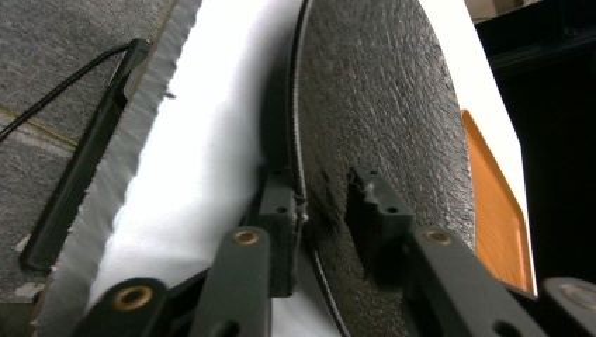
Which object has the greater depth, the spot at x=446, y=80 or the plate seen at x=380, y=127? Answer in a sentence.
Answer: Measured from the camera, the farther of the spot at x=446, y=80 and the plate seen at x=380, y=127 is the spot at x=446, y=80.
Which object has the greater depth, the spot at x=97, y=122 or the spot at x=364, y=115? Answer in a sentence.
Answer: Measured from the camera, the farther of the spot at x=97, y=122 and the spot at x=364, y=115 is the spot at x=97, y=122.
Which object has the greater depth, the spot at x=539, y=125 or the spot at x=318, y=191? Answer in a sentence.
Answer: Measured from the camera, the farther of the spot at x=539, y=125 and the spot at x=318, y=191 is the spot at x=539, y=125.
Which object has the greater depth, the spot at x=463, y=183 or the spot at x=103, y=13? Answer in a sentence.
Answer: Measured from the camera, the farther of the spot at x=463, y=183 and the spot at x=103, y=13 is the spot at x=103, y=13.
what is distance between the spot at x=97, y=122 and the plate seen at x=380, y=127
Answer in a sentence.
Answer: In the real scene, the spot at x=97, y=122 and the plate seen at x=380, y=127 are separated by 62.7 cm, point to point.
